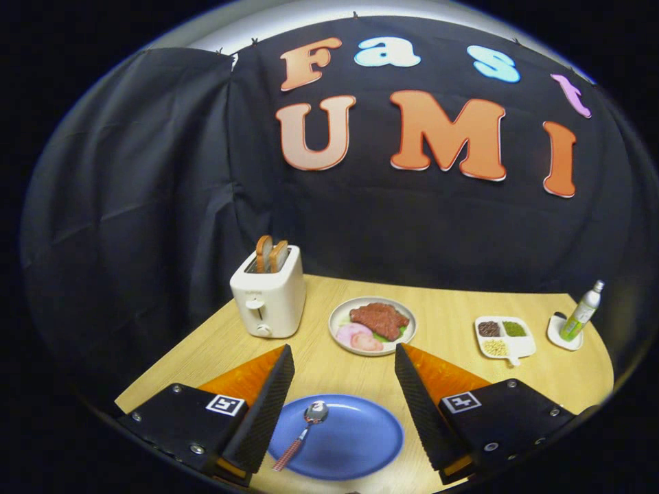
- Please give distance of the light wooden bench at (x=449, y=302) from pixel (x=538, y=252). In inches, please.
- 15.9in
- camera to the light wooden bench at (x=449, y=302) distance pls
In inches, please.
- 21.8in
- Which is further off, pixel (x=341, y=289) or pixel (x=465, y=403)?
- Pixel (x=341, y=289)
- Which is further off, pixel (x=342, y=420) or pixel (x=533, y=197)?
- Pixel (x=533, y=197)
